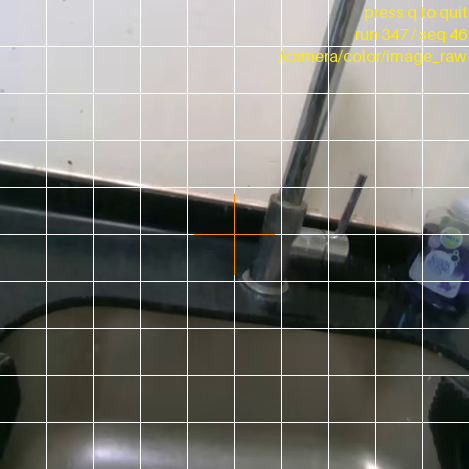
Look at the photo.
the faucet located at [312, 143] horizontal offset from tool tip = 0.07 m right
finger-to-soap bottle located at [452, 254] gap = 0.41 m
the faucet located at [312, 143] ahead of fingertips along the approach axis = 0.29 m
